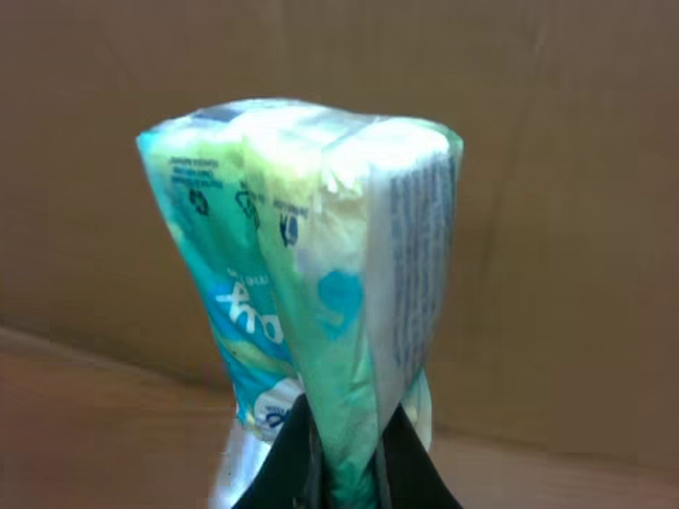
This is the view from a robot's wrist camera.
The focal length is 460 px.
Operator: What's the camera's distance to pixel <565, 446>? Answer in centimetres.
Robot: Close to 45.8 centimetres.
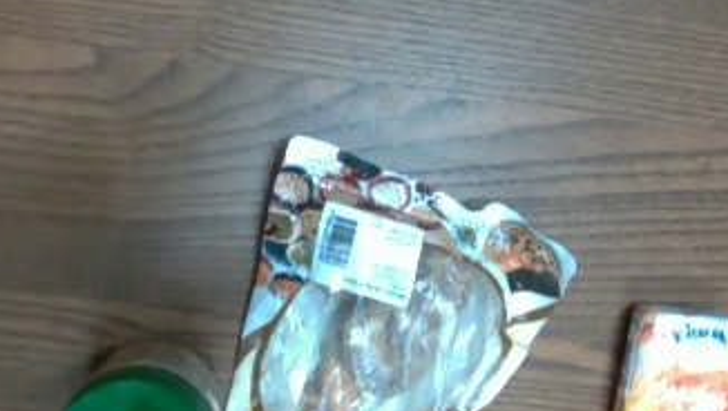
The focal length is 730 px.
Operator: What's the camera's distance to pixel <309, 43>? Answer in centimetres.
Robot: Close to 36.7 centimetres.
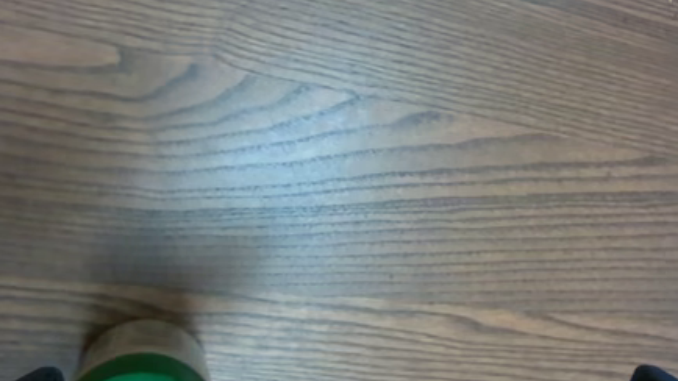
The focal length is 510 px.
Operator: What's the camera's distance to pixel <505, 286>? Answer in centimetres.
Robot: Close to 33.6 centimetres.
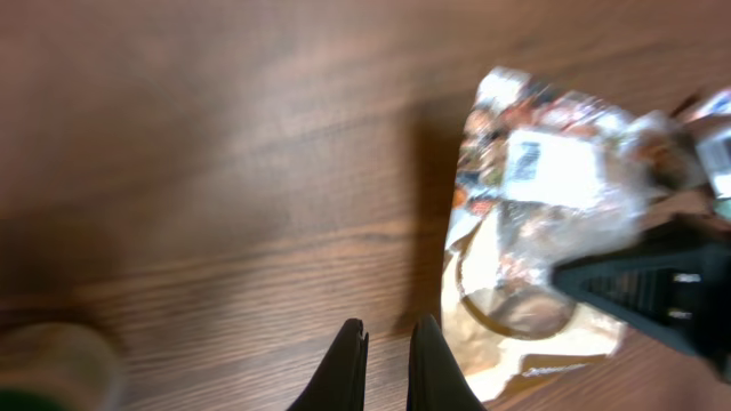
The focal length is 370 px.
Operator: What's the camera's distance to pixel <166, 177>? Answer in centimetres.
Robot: Close to 20.8 centimetres.
